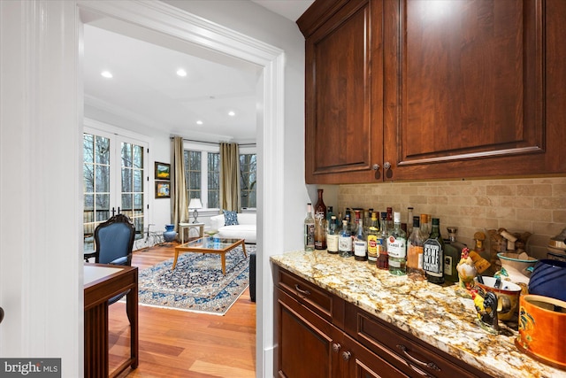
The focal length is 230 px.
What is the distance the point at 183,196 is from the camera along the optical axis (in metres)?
5.86

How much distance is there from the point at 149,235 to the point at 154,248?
0.30m

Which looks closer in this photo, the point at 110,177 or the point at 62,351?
the point at 62,351

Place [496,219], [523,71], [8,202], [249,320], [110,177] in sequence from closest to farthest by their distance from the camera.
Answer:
1. [523,71]
2. [8,202]
3. [496,219]
4. [249,320]
5. [110,177]

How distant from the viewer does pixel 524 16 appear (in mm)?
716

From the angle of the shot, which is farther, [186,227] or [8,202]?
[186,227]

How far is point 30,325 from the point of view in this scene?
901mm

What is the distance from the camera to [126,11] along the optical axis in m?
1.10

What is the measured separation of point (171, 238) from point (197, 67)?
4002 mm

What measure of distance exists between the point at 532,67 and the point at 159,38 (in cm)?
159

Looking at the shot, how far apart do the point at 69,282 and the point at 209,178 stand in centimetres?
570

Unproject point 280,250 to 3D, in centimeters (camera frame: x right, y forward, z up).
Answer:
(-1, 155, -42)

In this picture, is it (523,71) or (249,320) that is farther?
(249,320)

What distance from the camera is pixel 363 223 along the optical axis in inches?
60.6

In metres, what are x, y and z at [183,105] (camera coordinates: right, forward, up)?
(-1.83, 4.23, 1.53)

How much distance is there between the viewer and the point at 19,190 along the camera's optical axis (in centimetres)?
89

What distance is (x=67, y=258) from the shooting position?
0.98m

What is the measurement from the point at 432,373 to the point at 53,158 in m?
1.58

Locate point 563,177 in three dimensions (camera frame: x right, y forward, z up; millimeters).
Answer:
(1066, 871, 44)

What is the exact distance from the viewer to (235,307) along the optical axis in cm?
259

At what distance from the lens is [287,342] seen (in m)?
1.36

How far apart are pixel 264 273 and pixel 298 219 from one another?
0.43 meters

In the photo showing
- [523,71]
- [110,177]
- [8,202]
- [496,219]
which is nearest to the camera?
[523,71]
